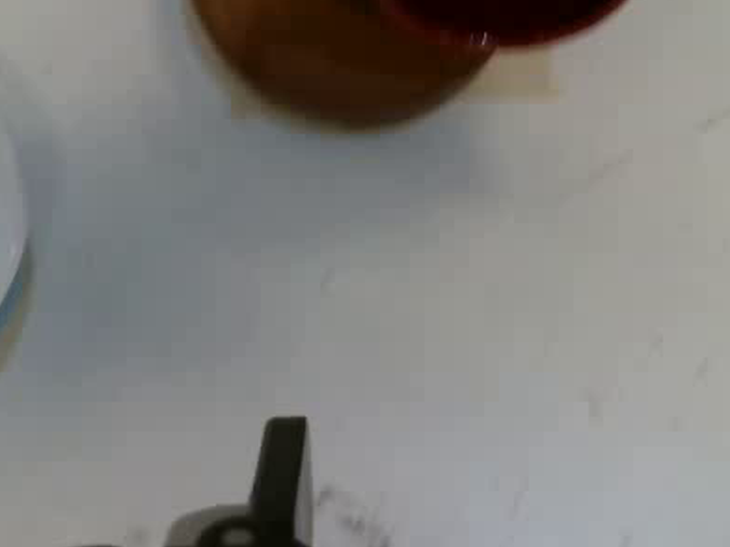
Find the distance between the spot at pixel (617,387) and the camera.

It's 444 millimeters away.

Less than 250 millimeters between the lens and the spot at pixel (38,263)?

no

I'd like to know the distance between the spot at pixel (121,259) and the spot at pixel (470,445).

Roughly 162 millimeters.

